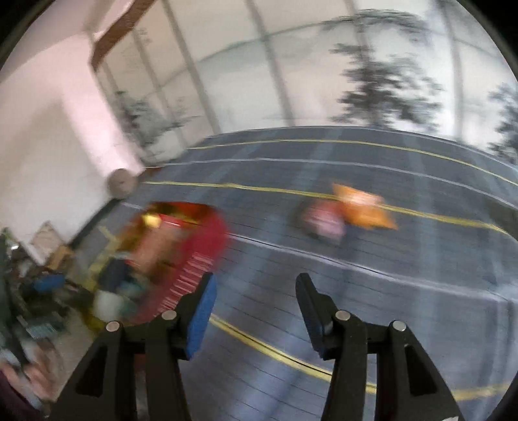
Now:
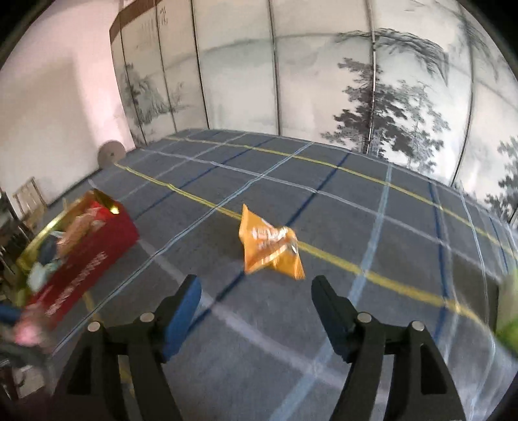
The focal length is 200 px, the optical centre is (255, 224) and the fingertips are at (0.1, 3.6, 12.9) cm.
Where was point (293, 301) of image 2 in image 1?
[399, 244]
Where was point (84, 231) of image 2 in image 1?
[165, 242]
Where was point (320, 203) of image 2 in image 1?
[370, 173]
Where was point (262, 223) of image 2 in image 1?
[355, 192]
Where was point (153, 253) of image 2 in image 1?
[260, 243]
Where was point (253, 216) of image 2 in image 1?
[345, 188]
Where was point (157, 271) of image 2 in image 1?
[275, 256]
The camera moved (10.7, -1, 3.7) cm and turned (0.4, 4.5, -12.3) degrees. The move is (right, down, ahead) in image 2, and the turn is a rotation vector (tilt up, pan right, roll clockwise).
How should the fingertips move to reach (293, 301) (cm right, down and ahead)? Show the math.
In image 1: (399, 244)
Lens distortion: too large to triangulate
Depth: about 16.4 cm
Right of the camera: about 3.4 cm
Down from the camera: about 6.8 cm
Offset = (right, down, depth) - fingertips = (3.4, 6.8, 16.4) - (0.1, 3.6, 12.9) = (3.3, 3.2, 3.5) cm
Is that point where the fingertips would close? no
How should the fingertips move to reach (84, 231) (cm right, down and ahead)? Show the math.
In image 1: (165, 242)
Lens distortion: too large to triangulate
Depth: about 20.4 cm
Right of the camera: about -24.1 cm
Down from the camera: about 1.0 cm
Offset = (right, down, depth) - fingertips = (-24.1, 1.0, 20.4) - (0.1, 3.6, 12.9) = (-24.2, -2.6, 7.5) cm
Is that point where the fingertips would close? no
